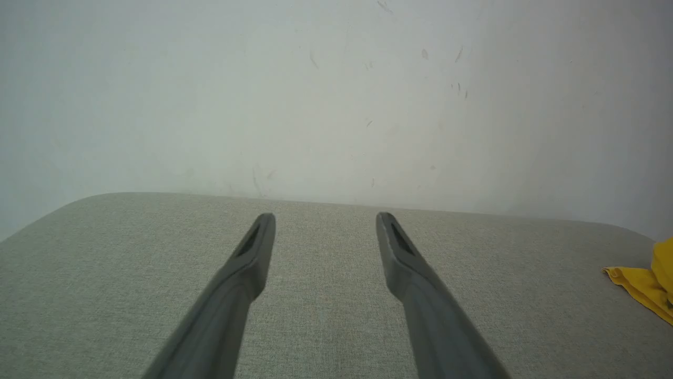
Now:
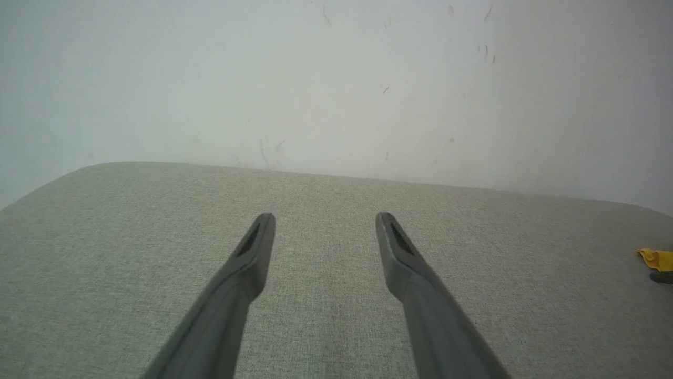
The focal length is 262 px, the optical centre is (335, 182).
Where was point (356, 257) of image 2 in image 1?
[339, 283]
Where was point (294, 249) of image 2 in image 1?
[282, 277]
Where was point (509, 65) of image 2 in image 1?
[481, 98]
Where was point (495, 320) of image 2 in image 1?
hidden
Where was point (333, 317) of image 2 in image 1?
[316, 340]
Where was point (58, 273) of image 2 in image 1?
[61, 304]
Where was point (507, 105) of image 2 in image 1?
[482, 134]
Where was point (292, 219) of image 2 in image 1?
[280, 248]
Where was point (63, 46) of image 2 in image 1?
[65, 84]
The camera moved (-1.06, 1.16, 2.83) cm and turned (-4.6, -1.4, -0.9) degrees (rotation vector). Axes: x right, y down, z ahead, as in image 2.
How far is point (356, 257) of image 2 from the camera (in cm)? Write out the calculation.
In image 1: (339, 283)
Lens distortion: small
With the camera's turn undone = (339, 283) rotated by (4.6, 1.4, 0.9) degrees = (344, 260)
Disparity in x = 344 - 356 = -12 px
Pixels from centre = 344 - 335 = 9 px
Depth = (focal length * move right - pixels from centre * move ahead) / disparity = (262 * (-1.06) - 9 * 2.83) / (-12) = (-277.72 - 25.47) / (-12) = -303.19 / (-12) = 25.3 cm
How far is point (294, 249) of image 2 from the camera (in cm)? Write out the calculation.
In image 1: (282, 277)
Lens distortion: small
With the camera's turn undone = (282, 277) rotated by (4.6, 1.4, 0.9) degrees = (289, 253)
Disparity in x = 289 - 294 = -5 px, too small to triangulate
Estimated depth ~ 25.0 cm
